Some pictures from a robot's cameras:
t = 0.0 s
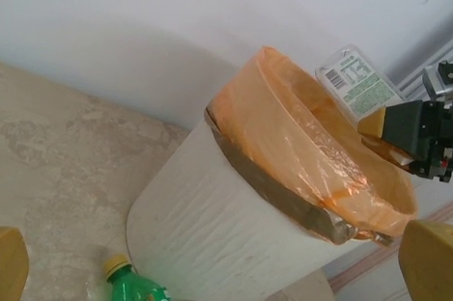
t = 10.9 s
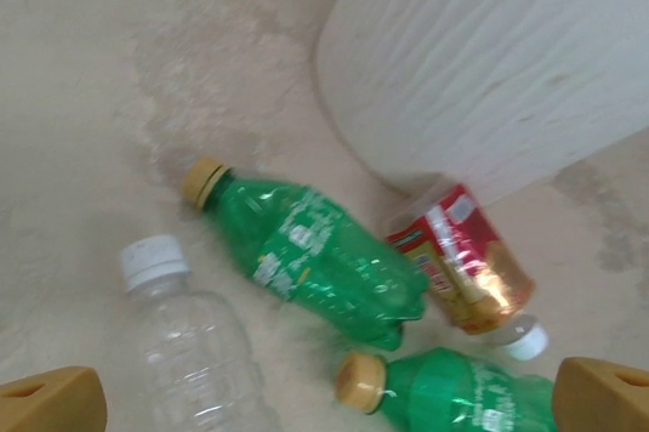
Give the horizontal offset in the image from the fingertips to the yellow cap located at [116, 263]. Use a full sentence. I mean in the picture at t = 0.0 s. Centering the tool tip on the yellow cap located at [116, 263] calls for a sideways translation of 108 mm left.
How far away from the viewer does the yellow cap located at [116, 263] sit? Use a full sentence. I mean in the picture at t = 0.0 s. Judging by eye, the yellow cap located at [116, 263] is 438 mm from the camera.
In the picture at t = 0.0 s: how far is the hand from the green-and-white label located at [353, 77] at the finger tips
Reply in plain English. Distance from the fingertips to the green-and-white label located at [353, 77]: 432 mm.
